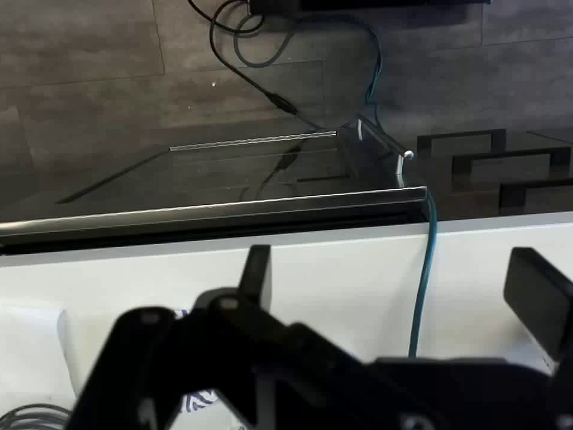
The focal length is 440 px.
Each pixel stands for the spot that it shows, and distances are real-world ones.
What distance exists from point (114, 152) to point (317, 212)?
1.070 meters

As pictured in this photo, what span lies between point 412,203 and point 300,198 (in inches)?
5.54

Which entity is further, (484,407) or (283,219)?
(283,219)

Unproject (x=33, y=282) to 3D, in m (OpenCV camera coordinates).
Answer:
(-0.309, 0.082, 0.549)

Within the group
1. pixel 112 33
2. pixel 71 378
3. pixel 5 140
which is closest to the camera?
pixel 71 378

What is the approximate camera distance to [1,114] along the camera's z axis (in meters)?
1.413

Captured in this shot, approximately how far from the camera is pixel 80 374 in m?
0.581

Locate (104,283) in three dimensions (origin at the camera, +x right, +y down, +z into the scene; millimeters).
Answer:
(-222, 84, 544)

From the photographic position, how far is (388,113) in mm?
1365

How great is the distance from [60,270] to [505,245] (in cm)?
53.1

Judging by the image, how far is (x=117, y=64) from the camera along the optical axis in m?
1.340

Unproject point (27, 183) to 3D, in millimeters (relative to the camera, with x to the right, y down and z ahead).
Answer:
(-822, -100, 1429)

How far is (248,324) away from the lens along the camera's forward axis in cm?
10.6

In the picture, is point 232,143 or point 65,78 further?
point 65,78

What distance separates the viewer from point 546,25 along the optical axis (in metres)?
1.287

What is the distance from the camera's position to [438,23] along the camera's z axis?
129.3 cm

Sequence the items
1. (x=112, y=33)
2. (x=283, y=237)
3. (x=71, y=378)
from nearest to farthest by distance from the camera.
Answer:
(x=283, y=237) < (x=71, y=378) < (x=112, y=33)

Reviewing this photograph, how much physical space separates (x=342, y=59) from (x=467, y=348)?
3.292 feet

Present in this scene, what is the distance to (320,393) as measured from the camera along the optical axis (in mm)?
78

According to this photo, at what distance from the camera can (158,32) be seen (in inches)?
51.37

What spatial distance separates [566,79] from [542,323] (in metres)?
1.496

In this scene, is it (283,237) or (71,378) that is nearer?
(283,237)

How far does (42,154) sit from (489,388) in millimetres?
1600
